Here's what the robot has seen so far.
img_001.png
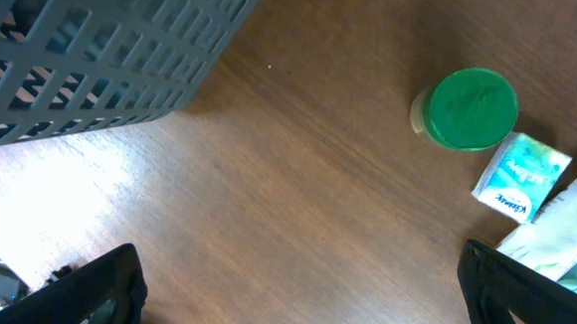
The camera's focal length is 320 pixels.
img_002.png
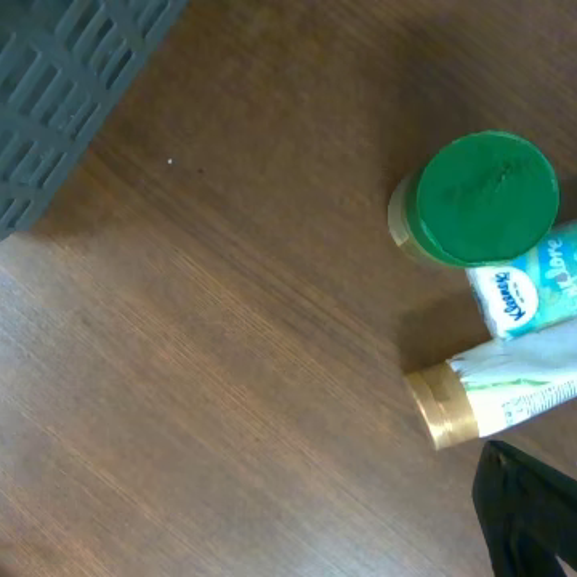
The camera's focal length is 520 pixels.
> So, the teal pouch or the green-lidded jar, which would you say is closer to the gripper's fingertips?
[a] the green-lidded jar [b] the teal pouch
[a] the green-lidded jar
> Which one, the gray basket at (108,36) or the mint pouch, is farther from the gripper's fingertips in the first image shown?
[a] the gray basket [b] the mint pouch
[b] the mint pouch
